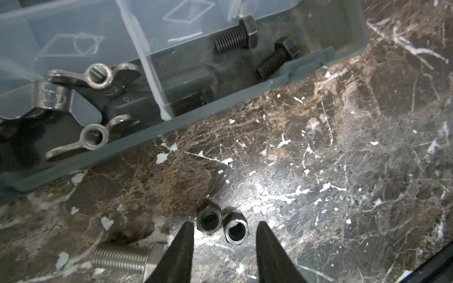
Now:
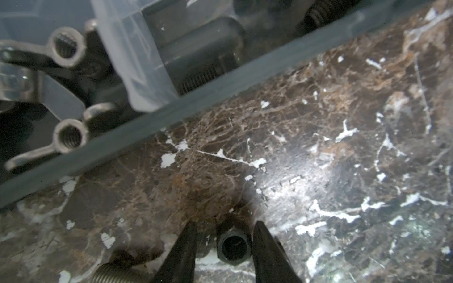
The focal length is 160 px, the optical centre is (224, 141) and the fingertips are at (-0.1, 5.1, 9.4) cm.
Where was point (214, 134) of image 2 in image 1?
[196, 140]
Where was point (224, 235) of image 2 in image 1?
[202, 212]
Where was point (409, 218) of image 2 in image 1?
[325, 200]
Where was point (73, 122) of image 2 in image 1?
[98, 126]
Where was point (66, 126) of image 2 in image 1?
[91, 128]
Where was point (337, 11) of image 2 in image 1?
[272, 69]
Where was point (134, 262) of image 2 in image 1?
[128, 241]
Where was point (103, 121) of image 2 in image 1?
[119, 126]
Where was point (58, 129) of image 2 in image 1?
[85, 131]
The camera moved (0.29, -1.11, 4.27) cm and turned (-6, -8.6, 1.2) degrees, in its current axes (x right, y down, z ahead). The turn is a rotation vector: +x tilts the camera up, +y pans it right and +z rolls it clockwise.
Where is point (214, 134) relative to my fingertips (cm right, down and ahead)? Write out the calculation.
Same point in image 1: (196, 140)
Lens distortion: small
With the camera's turn undone = (196, 140) rotated by (6, 8.6, -1.2) degrees = (220, 124)
Parallax in y = 124 - 134 = -10 px
Pixels from centre = 124 - 141 = -17 px
Depth = (focal length * move down - pixels from centre * move ahead) / parallax = (160 * (-1.11) - (-17) * 4.27) / (-10) = (-177.6 - (-72.59)) / (-10) = -105.01 / (-10) = 10.5 cm
Right of the camera = (x - centre x) * depth / focal length = (214 - 224) * 10.5 / 160 = -0.7 cm
Down from the camera = (y - centre y) * depth / focal length = (134 - 141) * 10.5 / 160 = -0.5 cm
Offset = (right, down, depth) - fingertips = (-0.7, -0.5, 10.5) - (-0.1, 5.1, 9.4) = (-0.6, -5.6, 1.1) cm
Between the fingers? no
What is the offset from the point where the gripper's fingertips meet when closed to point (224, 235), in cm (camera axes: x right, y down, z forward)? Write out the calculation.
Same point in image 1: (202, 212)
Lens distortion: small
With the camera's turn undone = (202, 212) rotated by (6, 8.6, -1.2) degrees = (228, 192)
Parallax in y = 192 - 235 = -43 px
Pixels from centre = 192 - 141 = 51 px
Depth = (focal length * move down - pixels from centre * move ahead) / parallax = (160 * (-1.11) - 51 * 4.27) / (-43) = (-177.6 - 217.77) / (-43) = -395.37 / (-43) = 9.2 cm
Right of the camera: about 0.0 cm
Down from the camera: about 5.1 cm
Offset = (right, down, depth) - fingertips = (0.0, 5.1, 9.2) - (-0.1, 5.1, 9.4) = (0.1, 0.0, -0.2) cm
Between the fingers? yes
